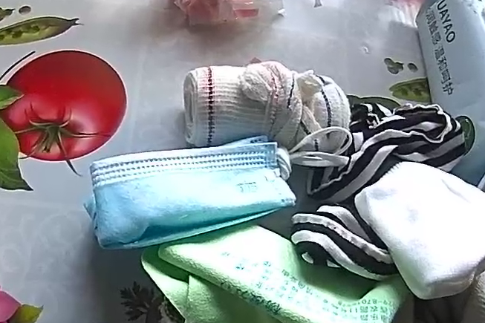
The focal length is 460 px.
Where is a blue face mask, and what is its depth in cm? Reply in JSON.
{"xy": [156, 196], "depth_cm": 17.1}
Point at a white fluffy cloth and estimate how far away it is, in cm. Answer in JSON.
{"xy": [441, 229], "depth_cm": 15.8}
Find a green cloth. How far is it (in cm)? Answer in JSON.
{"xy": [235, 283], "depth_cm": 16.2}
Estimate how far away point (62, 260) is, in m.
0.21
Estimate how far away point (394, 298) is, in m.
0.17
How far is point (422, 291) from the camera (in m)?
0.15
